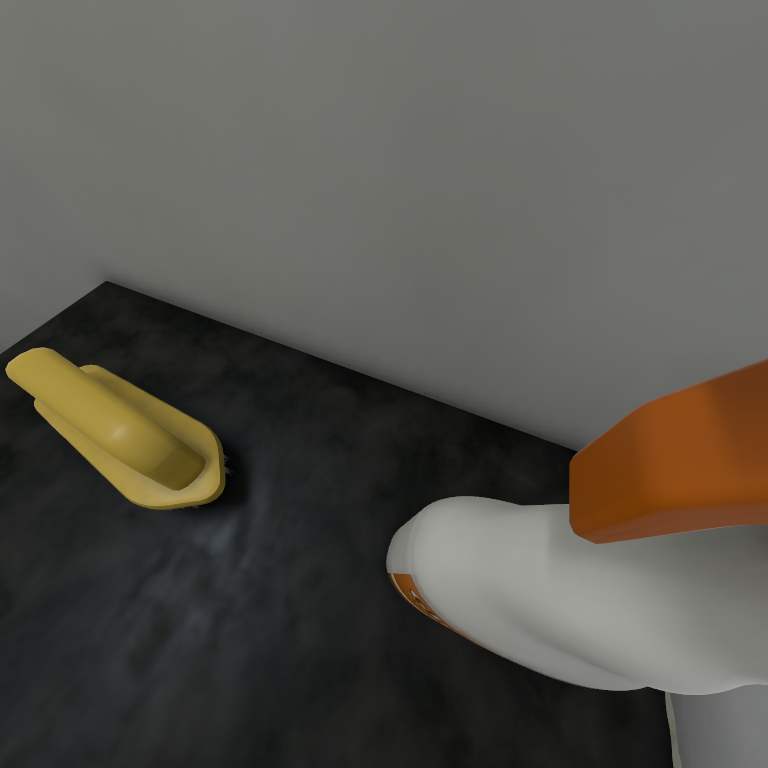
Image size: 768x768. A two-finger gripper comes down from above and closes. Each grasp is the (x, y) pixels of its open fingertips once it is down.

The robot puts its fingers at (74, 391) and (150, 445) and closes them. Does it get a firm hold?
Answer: No

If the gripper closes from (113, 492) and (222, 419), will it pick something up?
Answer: No

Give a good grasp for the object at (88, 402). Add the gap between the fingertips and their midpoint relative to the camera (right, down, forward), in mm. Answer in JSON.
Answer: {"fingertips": [[67, 472], [146, 373]], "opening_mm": 75, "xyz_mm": [-183, 23, 197]}

